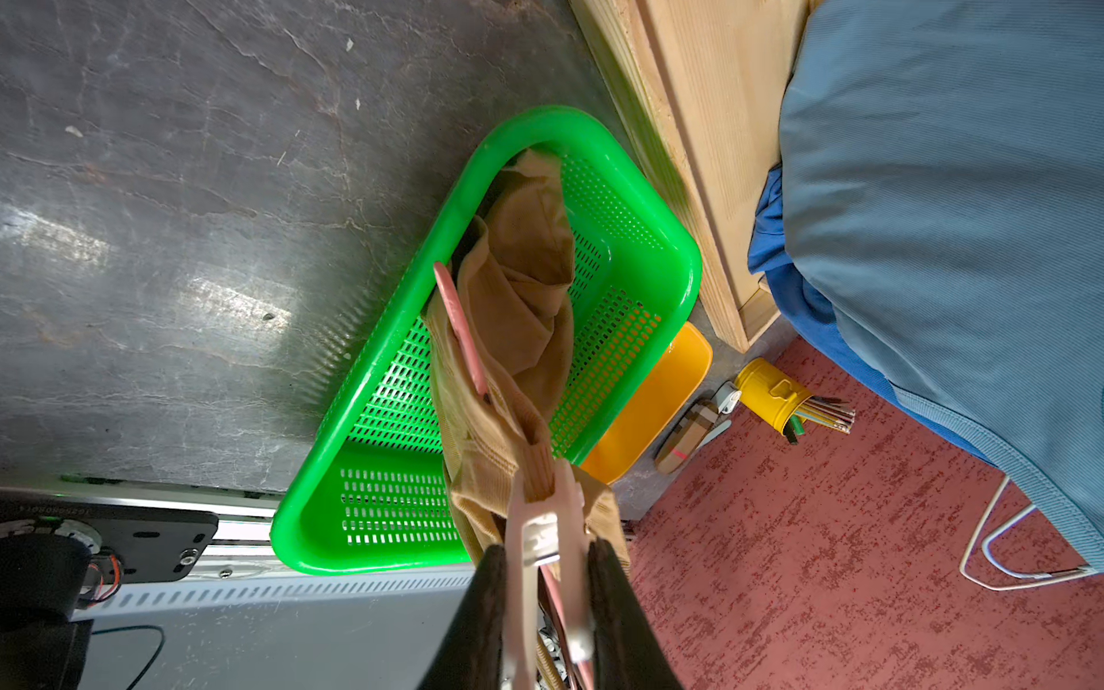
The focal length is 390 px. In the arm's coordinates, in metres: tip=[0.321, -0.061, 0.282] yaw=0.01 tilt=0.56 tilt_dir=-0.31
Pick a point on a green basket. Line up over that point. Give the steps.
Green basket: pixel (362, 516)
Where the gripper would land: (538, 543)
Gap right in the image ~ -0.070 m
Gap up in the image ~ -0.230 m (as if seen from straight overhead; perspective puts the point's pixel above the landing spot)
Image right, in the arm's axes = (cos(yaw), sin(yaw)) = (cos(0.01), sin(0.01)) = (1.000, 0.010)
Image up, in the arm's axes = (-sin(yaw), cos(yaw)) = (-0.010, 1.000)
Move = gap right * image right + gap up * image up = -0.070 * (1.000, 0.010) + (-0.230) * (-0.010, 1.000) = (-0.068, -0.231) m
Target = tip + move = (0.321, -0.061) + (-0.068, -0.231) = (0.253, -0.292) m
Length of the move = sqrt((-0.068)**2 + (-0.231)**2) = 0.241 m
Already lined up (within 0.02 m)? 0.241 >= 0.02, so no
